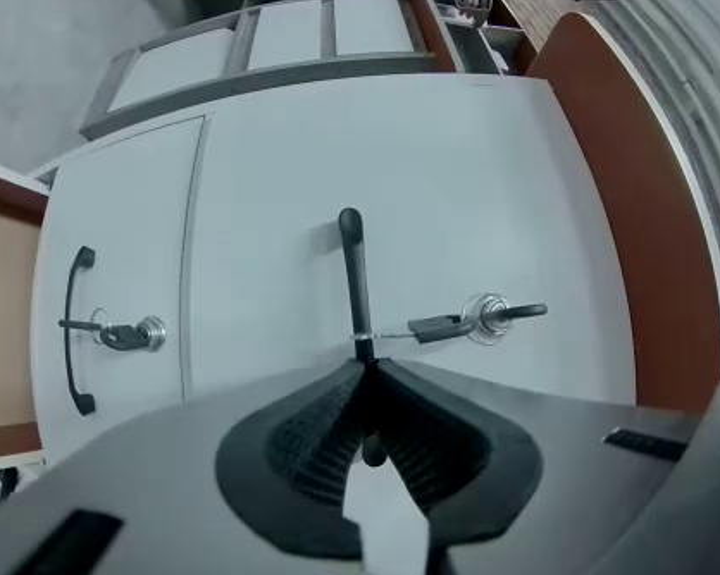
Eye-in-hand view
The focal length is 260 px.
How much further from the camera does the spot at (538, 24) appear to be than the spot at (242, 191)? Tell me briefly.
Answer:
The spot at (538, 24) is farther by 597 mm.
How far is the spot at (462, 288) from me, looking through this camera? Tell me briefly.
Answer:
Roughly 129 mm from the viewpoint.
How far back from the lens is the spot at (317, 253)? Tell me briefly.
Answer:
About 134 mm from the camera.
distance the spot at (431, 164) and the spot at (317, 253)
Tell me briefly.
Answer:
Around 83 mm.
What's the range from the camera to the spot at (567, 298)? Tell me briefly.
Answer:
125 mm, roughly.
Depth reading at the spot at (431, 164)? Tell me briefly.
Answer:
Looks like 135 mm.
